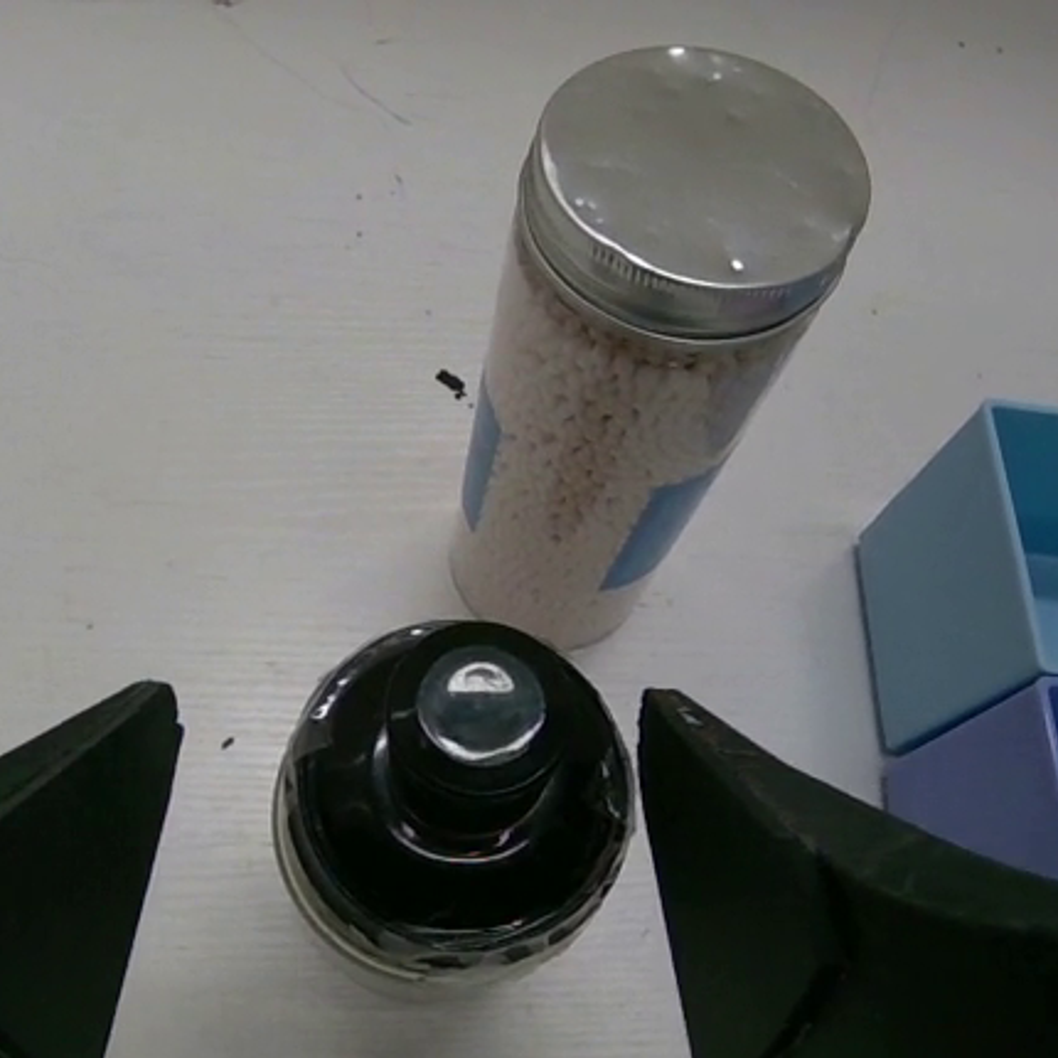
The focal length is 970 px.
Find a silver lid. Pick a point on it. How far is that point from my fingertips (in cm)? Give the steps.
Where the fingertips would meet: at (401, 708), depth ≈ 14.9 cm
Silver lid: at (692, 183), depth ≈ 15.6 cm
Ahead = object depth − fingertip depth = 15.6 − 14.9 = 0.7 cm
Right of the fingertips ≈ 4.7 cm
Down from the fingertips ≈ -8.5 cm
Total distance = √(ahead² + right² + down²) = √(0.7² + 4.7² + (-8.5)²) = 9.7 cm
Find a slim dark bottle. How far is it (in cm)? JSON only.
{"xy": [451, 793], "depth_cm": 12.4}
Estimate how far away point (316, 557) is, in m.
0.289
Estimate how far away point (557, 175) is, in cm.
15.5
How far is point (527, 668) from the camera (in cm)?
12.8
